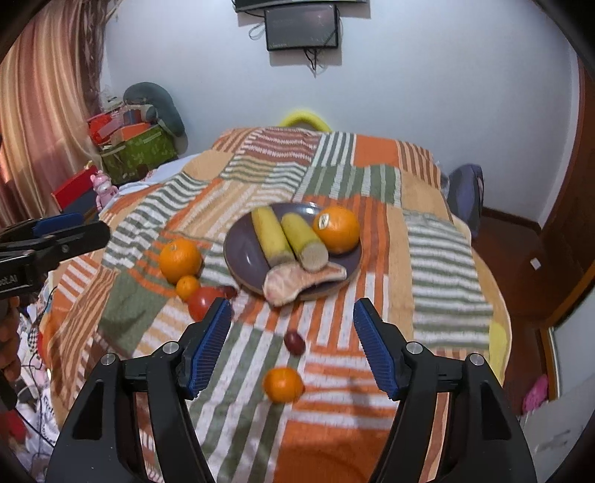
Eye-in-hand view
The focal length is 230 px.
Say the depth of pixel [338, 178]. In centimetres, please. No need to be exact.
48 cm
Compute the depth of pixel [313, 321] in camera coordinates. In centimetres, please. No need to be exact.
25 cm
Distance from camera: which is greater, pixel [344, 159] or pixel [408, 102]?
Pixel [408, 102]
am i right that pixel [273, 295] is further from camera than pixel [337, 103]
Nope
